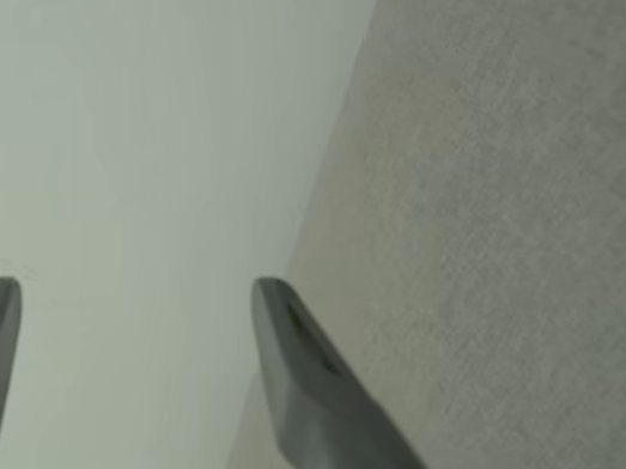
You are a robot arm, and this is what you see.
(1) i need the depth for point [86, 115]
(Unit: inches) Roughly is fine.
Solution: Roughly 22 in
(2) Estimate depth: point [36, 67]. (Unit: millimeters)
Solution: Roughly 525 mm
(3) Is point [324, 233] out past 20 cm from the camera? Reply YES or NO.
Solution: YES
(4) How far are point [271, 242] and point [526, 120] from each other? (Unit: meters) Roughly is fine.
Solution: Roughly 0.47 m
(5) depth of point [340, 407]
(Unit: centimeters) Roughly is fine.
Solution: Roughly 8 cm
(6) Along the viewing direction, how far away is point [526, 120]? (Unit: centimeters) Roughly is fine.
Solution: Roughly 23 cm
